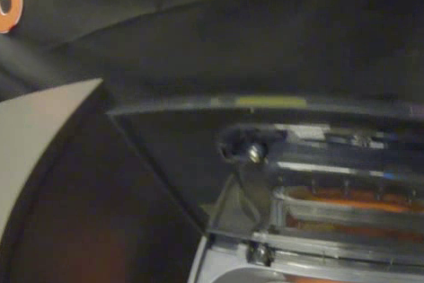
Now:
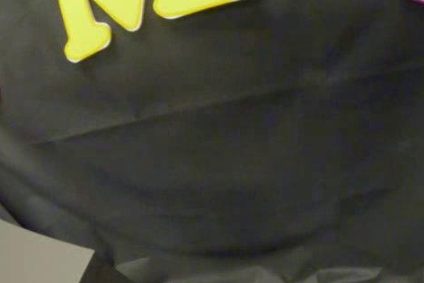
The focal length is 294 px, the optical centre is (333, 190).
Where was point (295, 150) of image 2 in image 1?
[307, 44]
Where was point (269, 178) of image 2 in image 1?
[279, 71]
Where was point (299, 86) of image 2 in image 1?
out of view
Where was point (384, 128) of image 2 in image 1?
[396, 31]
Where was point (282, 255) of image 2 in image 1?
hidden
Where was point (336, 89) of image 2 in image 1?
out of view
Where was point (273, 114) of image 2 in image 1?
[291, 7]
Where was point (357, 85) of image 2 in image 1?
out of view
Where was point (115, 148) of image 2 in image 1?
[132, 41]
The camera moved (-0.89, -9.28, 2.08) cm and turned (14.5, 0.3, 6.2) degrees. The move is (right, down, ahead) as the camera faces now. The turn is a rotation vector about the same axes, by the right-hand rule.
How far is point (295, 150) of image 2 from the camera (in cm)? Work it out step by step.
In image 1: (307, 44)
Lens distortion: too large to triangulate
Depth ≈ 53.5 cm
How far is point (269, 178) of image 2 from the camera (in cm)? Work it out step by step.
In image 1: (279, 71)
Lens distortion: too large to triangulate
Depth ≈ 58.9 cm
